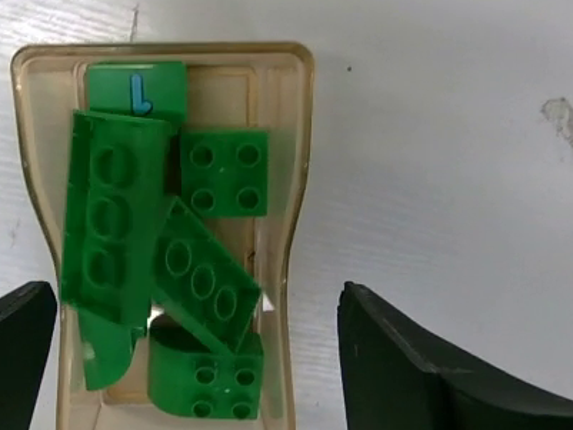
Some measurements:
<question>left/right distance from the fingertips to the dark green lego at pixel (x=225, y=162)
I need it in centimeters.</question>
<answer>1.3 centimeters to the right, roughly.</answer>
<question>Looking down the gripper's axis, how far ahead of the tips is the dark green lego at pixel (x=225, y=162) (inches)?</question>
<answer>2.4 inches more.</answer>
